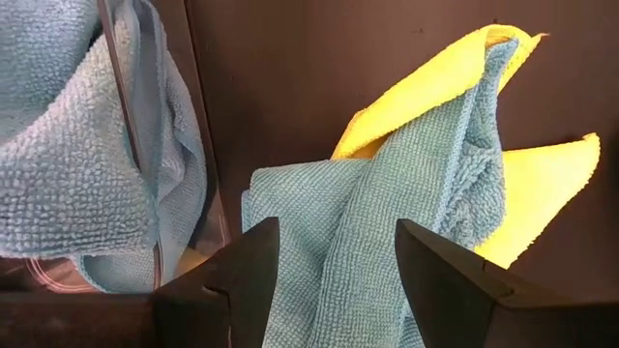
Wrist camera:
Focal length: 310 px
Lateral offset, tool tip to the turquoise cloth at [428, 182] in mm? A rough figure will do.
Looks like 40 mm to the right.

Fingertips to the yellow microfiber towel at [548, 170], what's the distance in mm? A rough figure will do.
Estimated at 121 mm.

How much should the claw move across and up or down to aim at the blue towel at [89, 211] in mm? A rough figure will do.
68 mm to the left and 19 mm up, roughly.

